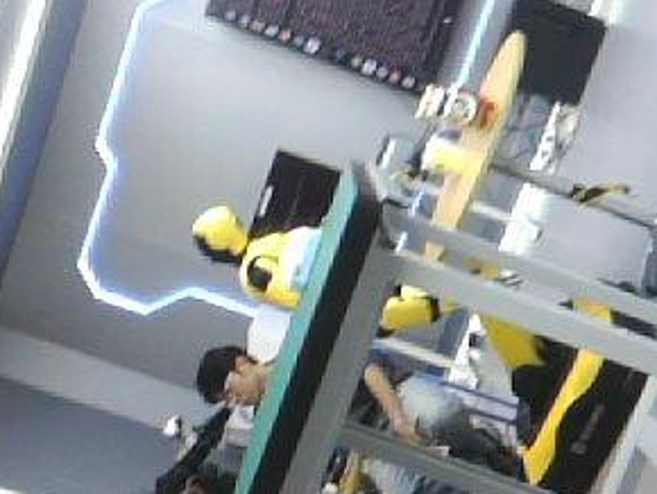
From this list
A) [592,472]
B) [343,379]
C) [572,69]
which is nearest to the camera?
[343,379]

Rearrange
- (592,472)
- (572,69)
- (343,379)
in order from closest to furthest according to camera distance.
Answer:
(343,379), (592,472), (572,69)

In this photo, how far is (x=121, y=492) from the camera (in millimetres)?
5109

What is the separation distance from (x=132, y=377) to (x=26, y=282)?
701 mm

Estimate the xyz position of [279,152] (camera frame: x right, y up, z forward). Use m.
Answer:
(-0.218, 0.423, 5.093)

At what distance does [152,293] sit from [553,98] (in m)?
2.114

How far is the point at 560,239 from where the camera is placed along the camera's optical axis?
4.355 meters

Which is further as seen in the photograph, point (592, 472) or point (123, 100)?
point (123, 100)

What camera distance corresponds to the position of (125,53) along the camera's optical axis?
209.09 inches

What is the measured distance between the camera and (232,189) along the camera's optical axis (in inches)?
209.05

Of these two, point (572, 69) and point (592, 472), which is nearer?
point (592, 472)

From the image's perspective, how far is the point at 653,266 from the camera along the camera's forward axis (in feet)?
10.847

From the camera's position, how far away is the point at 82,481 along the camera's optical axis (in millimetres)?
5111

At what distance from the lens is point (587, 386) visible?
320.8 cm

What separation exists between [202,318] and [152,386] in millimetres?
448

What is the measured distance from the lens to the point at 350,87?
5.154m

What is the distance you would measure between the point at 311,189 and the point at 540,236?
1.084m

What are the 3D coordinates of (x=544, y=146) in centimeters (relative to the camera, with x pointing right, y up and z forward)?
(87.3, 40.7, 450.7)

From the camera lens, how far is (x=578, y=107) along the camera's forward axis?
478.7cm

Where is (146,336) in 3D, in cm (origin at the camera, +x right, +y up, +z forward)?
(-89.3, -44.2, 553.3)

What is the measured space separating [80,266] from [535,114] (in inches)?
91.94

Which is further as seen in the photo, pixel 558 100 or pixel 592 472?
pixel 558 100

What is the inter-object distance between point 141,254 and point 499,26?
1.990 m
